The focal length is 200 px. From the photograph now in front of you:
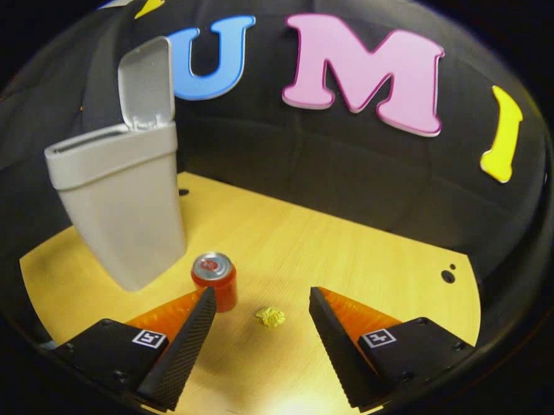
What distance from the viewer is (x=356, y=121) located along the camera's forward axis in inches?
15.20

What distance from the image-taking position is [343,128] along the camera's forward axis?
40.8 centimetres

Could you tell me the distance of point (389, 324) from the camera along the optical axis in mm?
77

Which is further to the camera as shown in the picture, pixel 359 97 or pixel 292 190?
pixel 292 190

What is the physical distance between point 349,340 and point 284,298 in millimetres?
230

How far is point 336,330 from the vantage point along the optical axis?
83mm

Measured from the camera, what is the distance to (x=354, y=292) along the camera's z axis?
289 mm

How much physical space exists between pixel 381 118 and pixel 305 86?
0.186m

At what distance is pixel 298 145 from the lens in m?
0.476

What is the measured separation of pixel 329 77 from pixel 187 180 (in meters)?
0.567

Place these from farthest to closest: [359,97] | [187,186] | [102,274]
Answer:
[187,186], [359,97], [102,274]

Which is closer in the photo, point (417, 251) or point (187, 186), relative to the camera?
point (417, 251)

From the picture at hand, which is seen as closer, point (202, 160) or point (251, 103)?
point (251, 103)

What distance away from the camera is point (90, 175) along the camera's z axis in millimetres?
135

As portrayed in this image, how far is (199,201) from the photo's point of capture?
53.6 centimetres

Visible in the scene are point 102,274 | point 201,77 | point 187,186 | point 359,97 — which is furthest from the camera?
point 187,186

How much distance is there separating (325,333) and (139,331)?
0.103 m

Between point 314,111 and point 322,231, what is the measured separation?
1.027ft

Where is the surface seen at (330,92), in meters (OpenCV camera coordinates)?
(0.126, -0.285, 0.361)

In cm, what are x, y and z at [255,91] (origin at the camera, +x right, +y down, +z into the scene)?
(-4.5, -32.7, 41.4)

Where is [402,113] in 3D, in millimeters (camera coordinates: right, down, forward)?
(284, -231, 326)

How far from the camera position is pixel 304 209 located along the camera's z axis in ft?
1.756

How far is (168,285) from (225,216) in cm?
24.9
